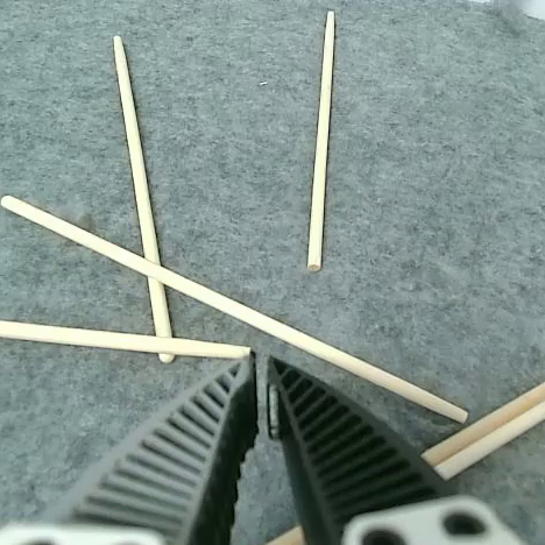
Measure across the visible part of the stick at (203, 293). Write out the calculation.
True span ~ 20.2 cm
Edge pixels: (1, 199), (465, 417)
Span in pixels = sqrt((465 - 1)**2 + (417 - 199)**2) = 513 px
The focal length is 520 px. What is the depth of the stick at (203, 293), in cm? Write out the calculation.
Distance = focal length * true span / span in pixels = 520 * 20.2 / 513 = 20.5 cm
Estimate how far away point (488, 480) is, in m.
0.18
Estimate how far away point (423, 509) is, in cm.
7.5
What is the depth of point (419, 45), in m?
0.32
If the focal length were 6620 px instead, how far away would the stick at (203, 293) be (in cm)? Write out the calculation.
Distance = focal length * true span / span in pixels = 6620 * 20.2 / 513 = 260.7 cm
